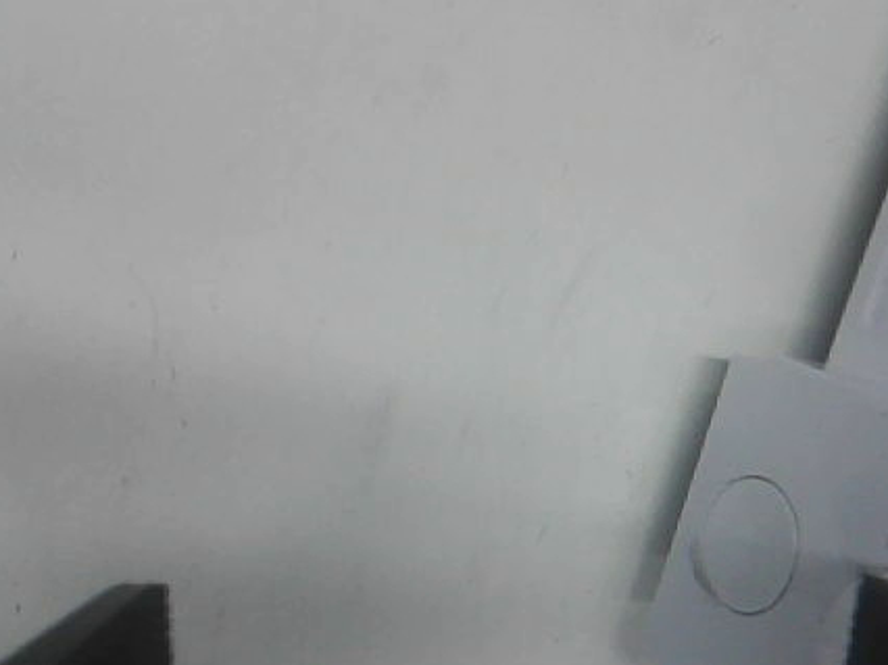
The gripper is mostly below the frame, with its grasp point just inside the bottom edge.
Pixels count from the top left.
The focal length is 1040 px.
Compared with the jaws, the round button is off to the right.
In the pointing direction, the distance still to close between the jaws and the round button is six inches.
